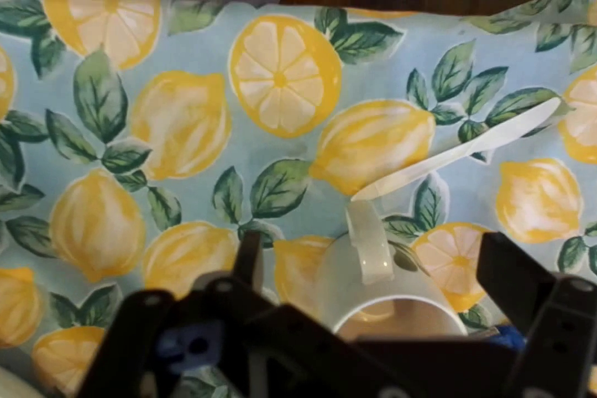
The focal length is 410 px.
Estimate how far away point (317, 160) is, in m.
0.292
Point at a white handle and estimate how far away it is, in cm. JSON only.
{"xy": [367, 234], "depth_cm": 26.1}
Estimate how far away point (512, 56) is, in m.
0.271
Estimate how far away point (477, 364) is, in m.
0.089
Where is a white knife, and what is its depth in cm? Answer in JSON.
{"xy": [505, 133], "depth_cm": 28.4}
